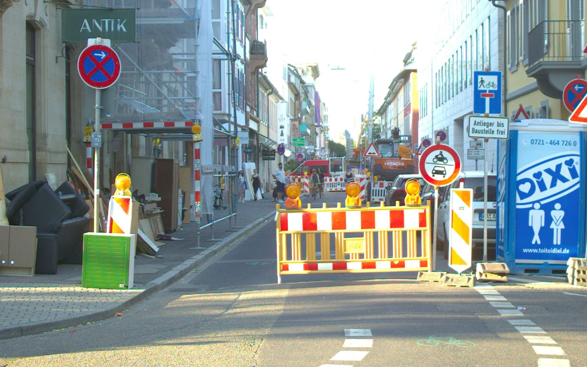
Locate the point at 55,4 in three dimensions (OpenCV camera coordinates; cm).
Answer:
(-403, -301, 2011)

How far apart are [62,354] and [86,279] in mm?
6247

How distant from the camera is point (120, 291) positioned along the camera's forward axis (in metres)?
15.1

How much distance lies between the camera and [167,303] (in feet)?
48.4

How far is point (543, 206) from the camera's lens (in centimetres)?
1729

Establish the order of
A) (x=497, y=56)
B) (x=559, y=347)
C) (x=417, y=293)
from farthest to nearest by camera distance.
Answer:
(x=497, y=56) > (x=417, y=293) > (x=559, y=347)

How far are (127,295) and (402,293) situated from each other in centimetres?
343

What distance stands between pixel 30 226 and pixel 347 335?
7.47 metres

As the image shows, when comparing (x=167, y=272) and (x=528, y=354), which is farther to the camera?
(x=167, y=272)

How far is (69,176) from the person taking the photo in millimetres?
20999

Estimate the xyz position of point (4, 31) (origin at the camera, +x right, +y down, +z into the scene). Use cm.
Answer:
(-417, -218, 1716)

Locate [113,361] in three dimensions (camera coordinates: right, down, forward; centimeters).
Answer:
(-146, 144, 965)

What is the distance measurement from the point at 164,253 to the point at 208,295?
5.75 m

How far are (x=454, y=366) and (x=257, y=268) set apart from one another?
10.5m

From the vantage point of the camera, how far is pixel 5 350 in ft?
34.2

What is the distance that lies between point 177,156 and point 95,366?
80.7 ft

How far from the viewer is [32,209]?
17400 mm

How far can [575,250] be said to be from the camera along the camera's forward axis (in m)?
17.3

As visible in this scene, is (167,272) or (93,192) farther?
(93,192)

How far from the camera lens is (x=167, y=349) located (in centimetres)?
1031

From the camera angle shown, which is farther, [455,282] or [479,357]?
[455,282]

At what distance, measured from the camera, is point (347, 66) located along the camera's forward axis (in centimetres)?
6806

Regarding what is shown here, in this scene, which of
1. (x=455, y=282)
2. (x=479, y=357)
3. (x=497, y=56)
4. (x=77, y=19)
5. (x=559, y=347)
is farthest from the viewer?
(x=497, y=56)
